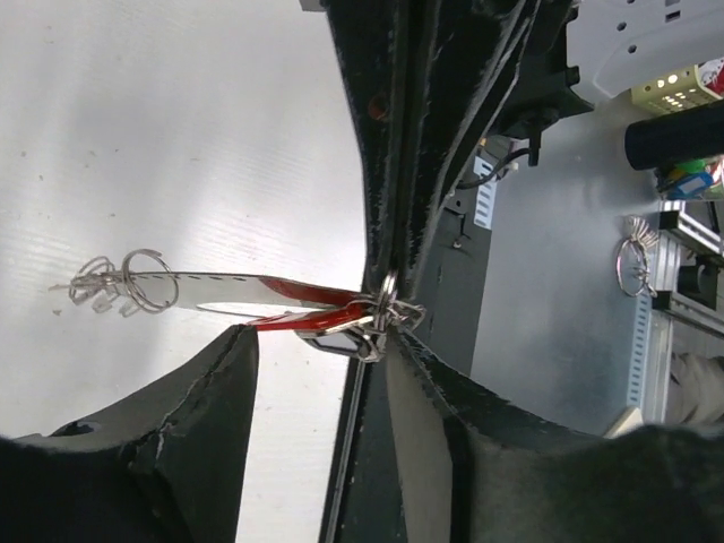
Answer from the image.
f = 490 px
Is the spot at (2, 289) located more distant from the camera compared to the spot at (395, 40)?
Options: No | Yes
Answer: Yes
What's the distance to the spot at (465, 472) from the camera position?
Options: 0.14 metres | 0.07 metres
Answer: 0.07 metres
How much distance separates the camera from the spot at (149, 25)?
Options: 0.67 metres | 0.09 metres | 0.34 metres | 0.17 metres
Answer: 0.34 metres
the depth at the spot at (499, 242)?
Options: 0.56 metres | 1.18 metres
Answer: 0.56 metres
Does the spot at (709, 85) lie beyond 1 metre of the camera?
Options: Yes | No
Answer: No
Report the point-to-point distance between the spot at (499, 242) and the spot at (395, 40).
Options: 0.48 metres | 0.15 metres | 0.27 metres
Answer: 0.48 metres
